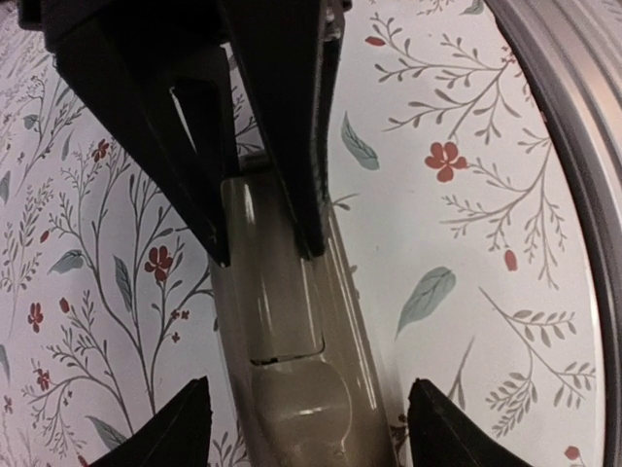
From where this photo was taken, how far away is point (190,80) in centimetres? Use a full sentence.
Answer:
In this image, the depth of point (190,80) is roughly 9 cm.
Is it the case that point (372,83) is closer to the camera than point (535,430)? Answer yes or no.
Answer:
No.
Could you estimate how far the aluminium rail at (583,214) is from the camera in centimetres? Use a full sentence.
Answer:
As far as I can tell, the aluminium rail at (583,214) is 12 cm from the camera.
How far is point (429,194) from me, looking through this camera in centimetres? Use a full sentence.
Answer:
Point (429,194) sits 13 cm from the camera.
